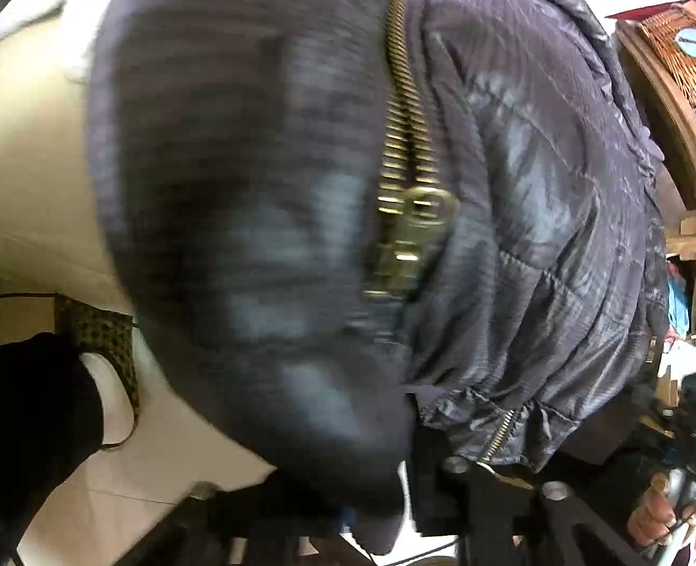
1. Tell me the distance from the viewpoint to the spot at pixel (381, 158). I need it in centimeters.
6.6 centimetres.
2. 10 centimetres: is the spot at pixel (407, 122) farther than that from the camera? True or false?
False.
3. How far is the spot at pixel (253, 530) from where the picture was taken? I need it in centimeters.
5.4 centimetres.
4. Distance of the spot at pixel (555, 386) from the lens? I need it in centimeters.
14.6 centimetres.
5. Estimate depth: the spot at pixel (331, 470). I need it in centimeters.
6.7 centimetres.
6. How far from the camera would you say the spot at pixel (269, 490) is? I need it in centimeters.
7.0 centimetres.
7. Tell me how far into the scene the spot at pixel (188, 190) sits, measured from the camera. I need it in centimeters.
5.0 centimetres.
